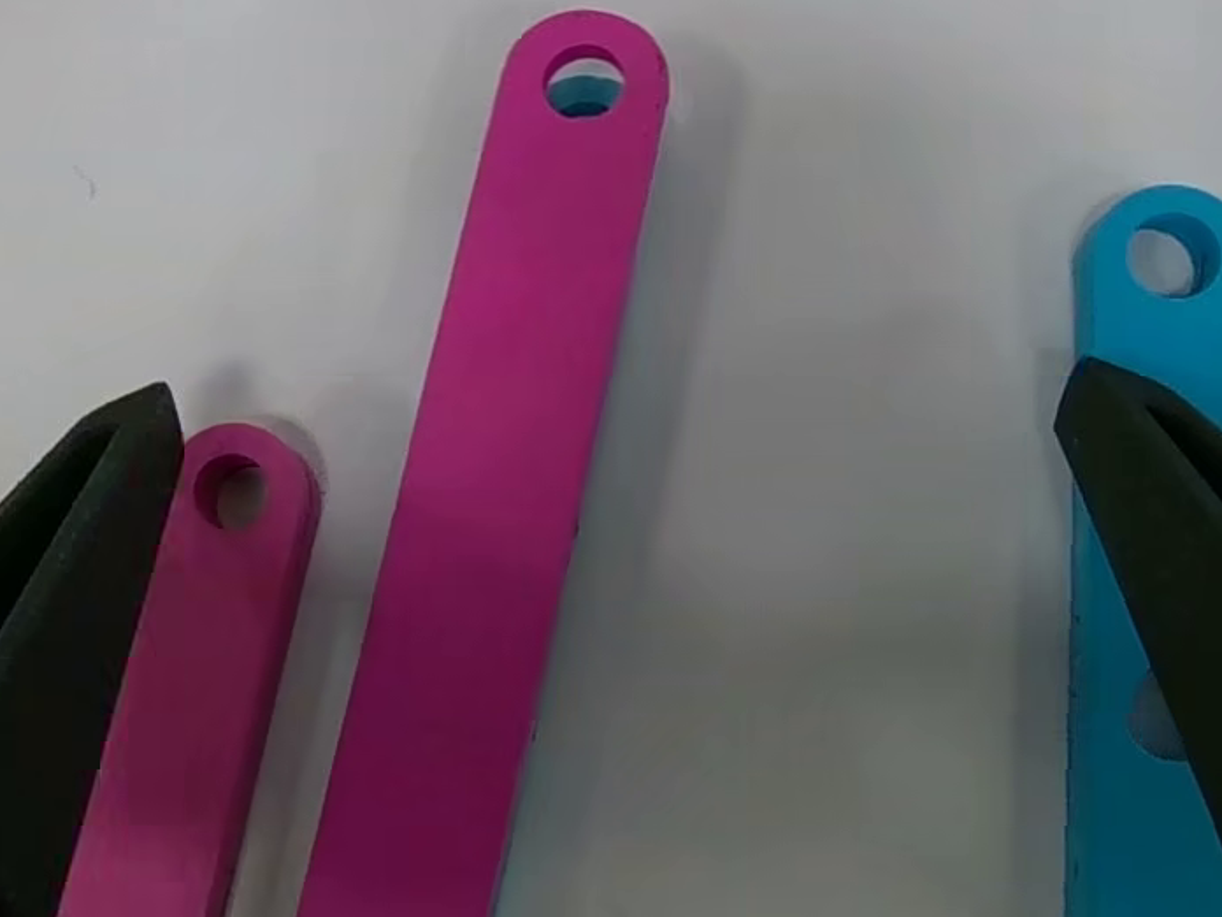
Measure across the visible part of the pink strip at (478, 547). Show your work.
True span ≈ 2.0 cm
Edges: (390, 526), (566, 568)
Span in pixels = √((566 − 390)² + (568 − 526)²) = 181 px
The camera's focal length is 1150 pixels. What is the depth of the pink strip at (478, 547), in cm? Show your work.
Distance = focal length × true span / span in pixels = 1150 × 2.0 / 181 = 12.7 cm
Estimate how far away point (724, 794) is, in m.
0.131
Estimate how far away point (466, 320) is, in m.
0.132
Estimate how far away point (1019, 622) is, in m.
0.131
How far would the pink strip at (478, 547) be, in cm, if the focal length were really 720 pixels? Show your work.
Distance = focal length × true span / span in pixels = 720 × 2.0 / 181 = 8.0 cm
